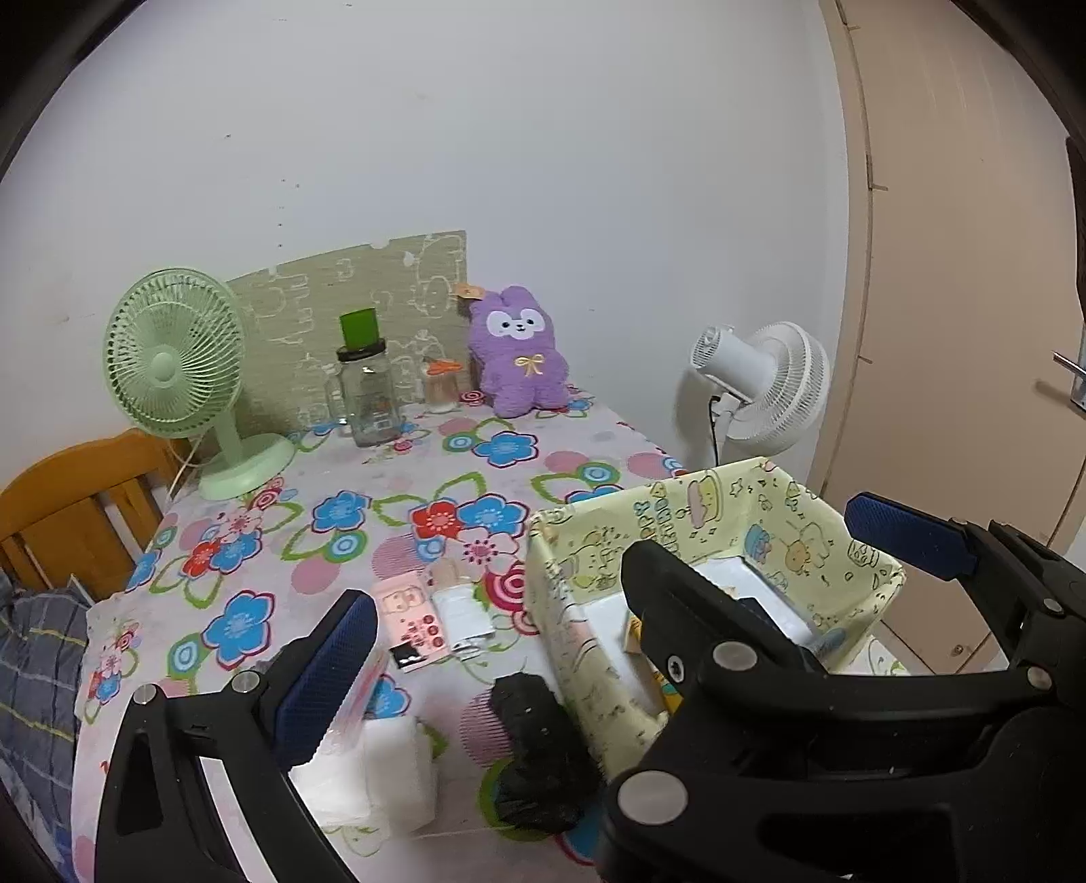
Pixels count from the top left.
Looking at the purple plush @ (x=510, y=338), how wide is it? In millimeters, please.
Approximately 116 mm.
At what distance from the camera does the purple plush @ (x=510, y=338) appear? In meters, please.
About 0.595 m from the camera.
